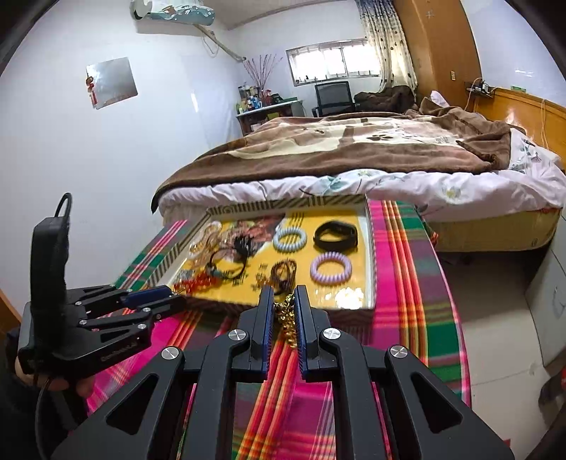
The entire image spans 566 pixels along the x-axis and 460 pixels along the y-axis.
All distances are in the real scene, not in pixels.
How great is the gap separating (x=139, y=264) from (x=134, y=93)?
156.3 centimetres

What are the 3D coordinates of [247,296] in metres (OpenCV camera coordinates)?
(-0.044, 0.076, 0.274)

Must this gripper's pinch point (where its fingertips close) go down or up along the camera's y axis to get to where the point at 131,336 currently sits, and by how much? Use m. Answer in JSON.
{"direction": "down", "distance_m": 0.032}

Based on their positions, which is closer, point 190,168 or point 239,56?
point 190,168

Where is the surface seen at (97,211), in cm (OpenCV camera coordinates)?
(-115.5, -16.2, 100.1)

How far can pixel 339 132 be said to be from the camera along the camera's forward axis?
1.092 m

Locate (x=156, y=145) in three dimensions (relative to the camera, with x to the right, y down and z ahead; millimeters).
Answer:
(-989, -729, 1403)

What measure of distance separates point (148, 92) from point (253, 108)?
145.2cm

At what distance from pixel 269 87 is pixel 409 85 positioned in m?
1.781

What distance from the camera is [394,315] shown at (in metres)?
0.201

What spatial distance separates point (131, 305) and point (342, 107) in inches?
108.65

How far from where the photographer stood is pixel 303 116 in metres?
2.397

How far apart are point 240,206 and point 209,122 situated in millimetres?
2017

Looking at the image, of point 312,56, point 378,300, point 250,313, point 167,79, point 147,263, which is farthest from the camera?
point 312,56

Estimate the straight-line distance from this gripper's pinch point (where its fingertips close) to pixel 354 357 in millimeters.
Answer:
69

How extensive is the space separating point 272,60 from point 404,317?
10.189ft

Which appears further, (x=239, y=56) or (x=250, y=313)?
(x=239, y=56)

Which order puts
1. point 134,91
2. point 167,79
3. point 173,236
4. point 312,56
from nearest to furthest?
point 173,236 → point 134,91 → point 167,79 → point 312,56

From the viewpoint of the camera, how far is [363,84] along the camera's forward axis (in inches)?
79.67

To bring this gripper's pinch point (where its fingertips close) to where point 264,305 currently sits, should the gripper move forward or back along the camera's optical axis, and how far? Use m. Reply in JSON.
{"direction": "back", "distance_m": 0.028}

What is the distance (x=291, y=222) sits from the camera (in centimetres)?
39.0

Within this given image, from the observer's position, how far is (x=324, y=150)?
2.839 feet

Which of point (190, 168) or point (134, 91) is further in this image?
point (134, 91)

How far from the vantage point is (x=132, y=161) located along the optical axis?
4.013 ft

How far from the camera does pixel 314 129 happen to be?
3.998 ft

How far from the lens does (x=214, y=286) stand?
0.990ft

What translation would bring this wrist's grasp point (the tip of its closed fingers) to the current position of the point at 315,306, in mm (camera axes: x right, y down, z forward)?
(38, 42, 109)
